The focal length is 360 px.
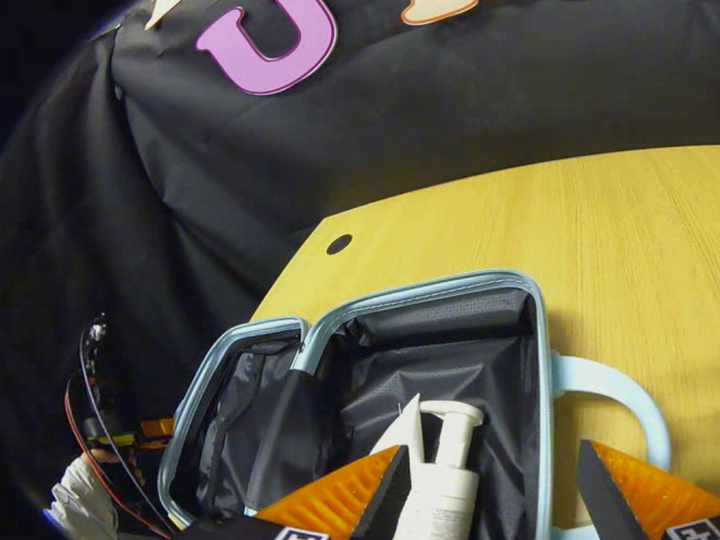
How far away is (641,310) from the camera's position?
8.65 inches

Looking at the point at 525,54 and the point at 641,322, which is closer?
the point at 641,322

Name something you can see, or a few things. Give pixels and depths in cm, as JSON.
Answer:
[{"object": "white pump bottle", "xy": [436, 529], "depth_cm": 15.3}, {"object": "white tube", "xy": [404, 431], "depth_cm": 23.5}, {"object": "pale handle", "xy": [631, 399], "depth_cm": 13.5}]

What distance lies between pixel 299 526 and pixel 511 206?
0.48 metres

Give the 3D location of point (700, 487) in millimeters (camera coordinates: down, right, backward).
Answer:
(157, 197, -92)

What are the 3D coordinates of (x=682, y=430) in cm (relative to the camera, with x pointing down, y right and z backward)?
(12.2, 20.5, -13.0)

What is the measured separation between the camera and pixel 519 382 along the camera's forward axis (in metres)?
0.22

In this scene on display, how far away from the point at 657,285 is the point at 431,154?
46.2 cm

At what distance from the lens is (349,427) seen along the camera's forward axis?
0.29 m

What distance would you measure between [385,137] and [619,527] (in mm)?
657

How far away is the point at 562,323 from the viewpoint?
0.858 ft

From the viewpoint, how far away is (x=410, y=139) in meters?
0.58

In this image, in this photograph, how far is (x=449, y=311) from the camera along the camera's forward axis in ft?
0.91

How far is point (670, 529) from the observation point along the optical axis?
0.04 metres

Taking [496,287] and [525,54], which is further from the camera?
[525,54]

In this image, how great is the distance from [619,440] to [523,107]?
534mm

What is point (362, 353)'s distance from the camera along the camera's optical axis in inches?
13.42

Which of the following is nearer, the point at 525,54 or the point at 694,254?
the point at 694,254
